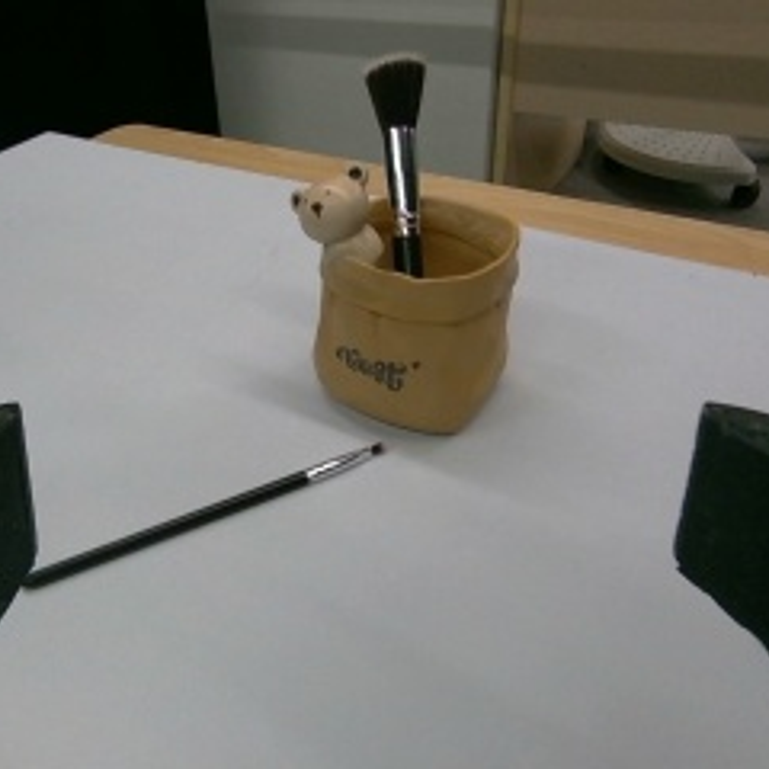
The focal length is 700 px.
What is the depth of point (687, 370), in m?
0.31
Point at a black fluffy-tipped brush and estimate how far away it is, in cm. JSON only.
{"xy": [392, 72], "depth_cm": 28.6}
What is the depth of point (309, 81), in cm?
164.1
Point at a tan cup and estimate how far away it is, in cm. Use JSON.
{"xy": [411, 338], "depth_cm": 26.5}
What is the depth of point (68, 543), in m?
0.27
